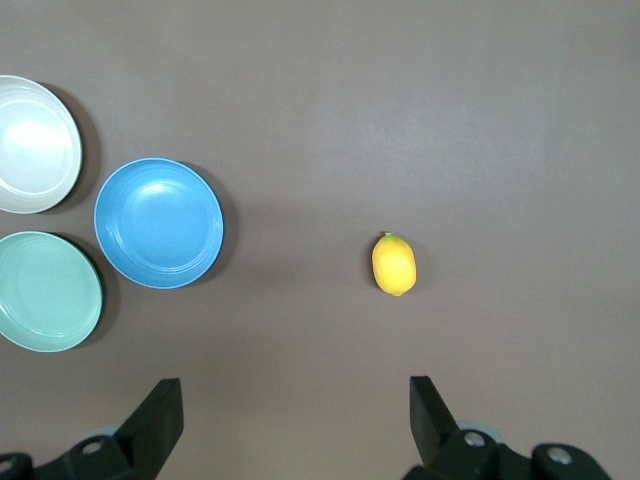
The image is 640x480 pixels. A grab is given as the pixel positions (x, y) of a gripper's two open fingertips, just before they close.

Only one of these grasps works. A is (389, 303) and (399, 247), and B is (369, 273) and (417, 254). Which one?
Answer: B

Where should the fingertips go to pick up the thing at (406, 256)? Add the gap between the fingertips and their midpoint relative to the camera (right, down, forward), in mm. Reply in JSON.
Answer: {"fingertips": [[366, 266], [420, 262]], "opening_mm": 79, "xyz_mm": [104, 34, 566]}

